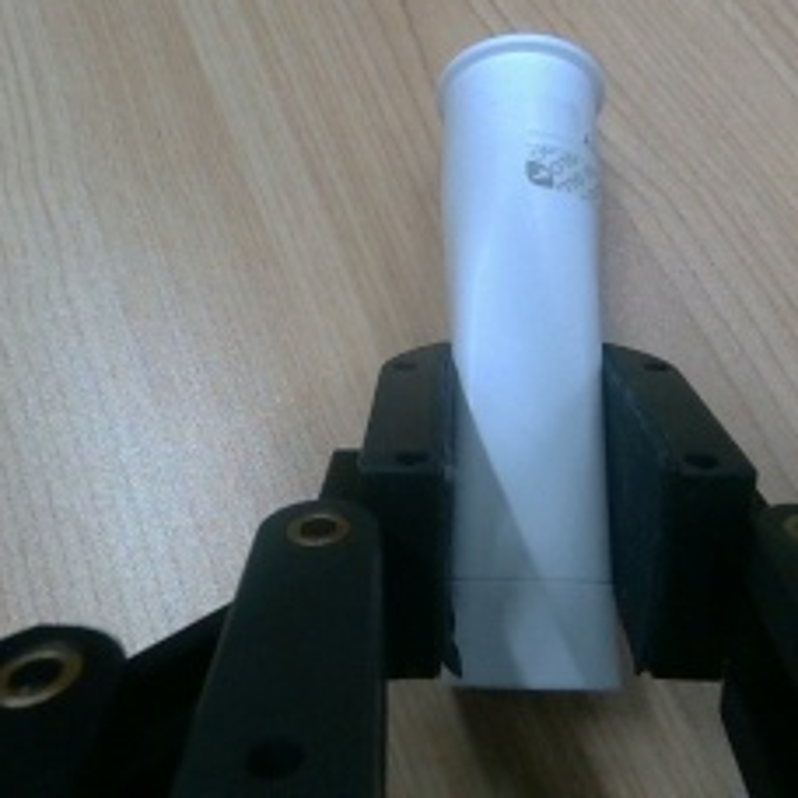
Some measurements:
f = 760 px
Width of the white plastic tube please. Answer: The white plastic tube: about 1.8 centimetres.
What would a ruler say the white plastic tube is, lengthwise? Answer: I make the white plastic tube about 7.8 centimetres.
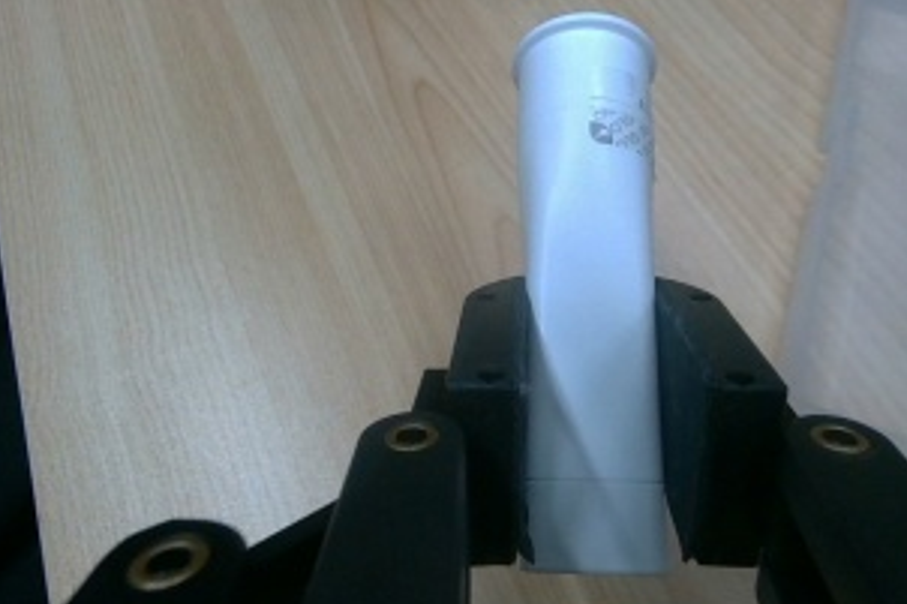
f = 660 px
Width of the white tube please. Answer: The white tube: about 1.9 centimetres.
